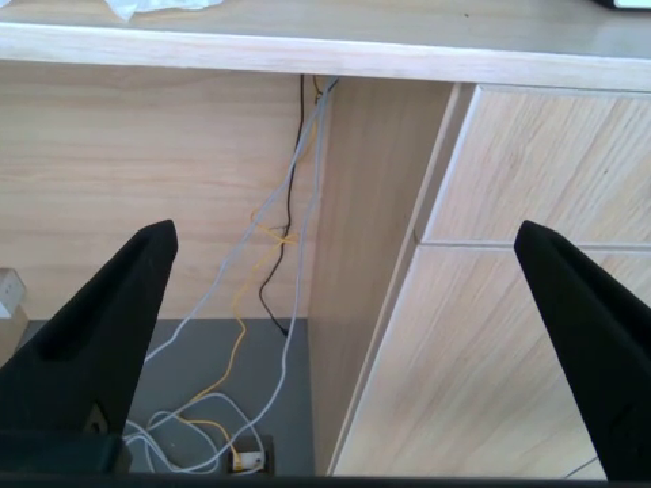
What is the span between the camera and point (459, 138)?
28.6 cm

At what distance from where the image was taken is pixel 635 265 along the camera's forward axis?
1.374 feet

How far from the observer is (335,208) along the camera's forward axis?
27.79 inches

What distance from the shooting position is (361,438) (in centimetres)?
61.6

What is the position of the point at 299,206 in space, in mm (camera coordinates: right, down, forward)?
(-56, -72, 915)

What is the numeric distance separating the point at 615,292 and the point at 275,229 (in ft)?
2.915

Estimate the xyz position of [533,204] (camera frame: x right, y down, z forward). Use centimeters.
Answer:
(15.6, -2.9, 34.1)

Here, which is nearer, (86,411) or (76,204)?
(86,411)

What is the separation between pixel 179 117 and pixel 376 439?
0.609 metres

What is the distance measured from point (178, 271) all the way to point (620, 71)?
961 mm

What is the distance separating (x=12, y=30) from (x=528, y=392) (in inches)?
23.89

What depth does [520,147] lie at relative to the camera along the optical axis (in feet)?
0.972

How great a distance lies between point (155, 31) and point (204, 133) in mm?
591

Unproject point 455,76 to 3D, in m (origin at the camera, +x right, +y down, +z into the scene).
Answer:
(0.073, -0.094, 0.257)

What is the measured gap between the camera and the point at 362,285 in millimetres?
514

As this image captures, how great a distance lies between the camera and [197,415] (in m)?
1.012

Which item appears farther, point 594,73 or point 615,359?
point 594,73

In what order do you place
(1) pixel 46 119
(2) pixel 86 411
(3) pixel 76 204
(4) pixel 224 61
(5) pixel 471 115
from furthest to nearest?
(3) pixel 76 204 > (1) pixel 46 119 > (5) pixel 471 115 > (4) pixel 224 61 > (2) pixel 86 411

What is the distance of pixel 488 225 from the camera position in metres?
0.355

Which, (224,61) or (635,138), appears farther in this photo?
(635,138)

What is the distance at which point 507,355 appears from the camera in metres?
0.492

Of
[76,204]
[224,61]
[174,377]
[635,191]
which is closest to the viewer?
[224,61]

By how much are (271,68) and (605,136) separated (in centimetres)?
21.8
